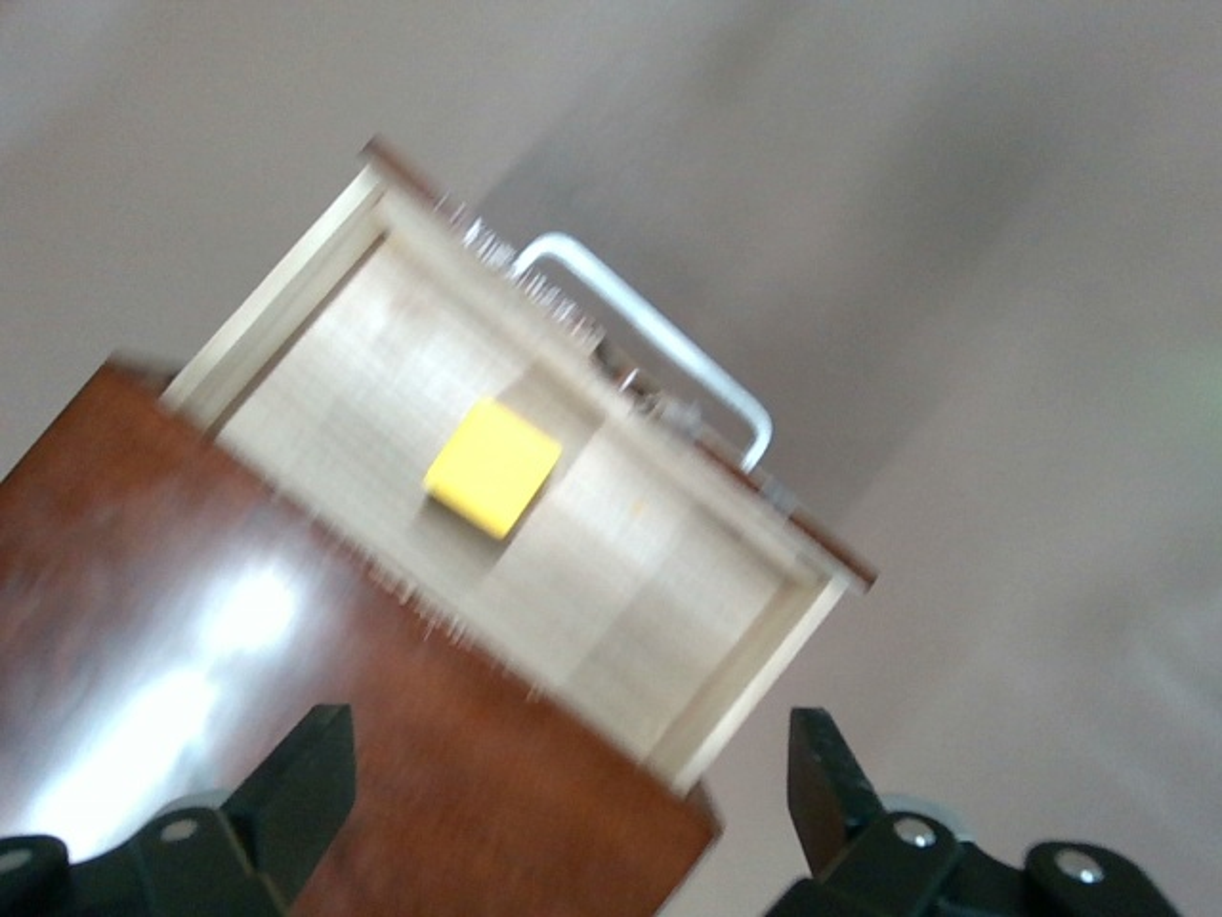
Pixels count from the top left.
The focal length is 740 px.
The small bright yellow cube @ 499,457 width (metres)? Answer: The small bright yellow cube @ 499,457: about 0.052 m.
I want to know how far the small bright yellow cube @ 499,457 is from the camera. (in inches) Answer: The depth is 15.0 in.
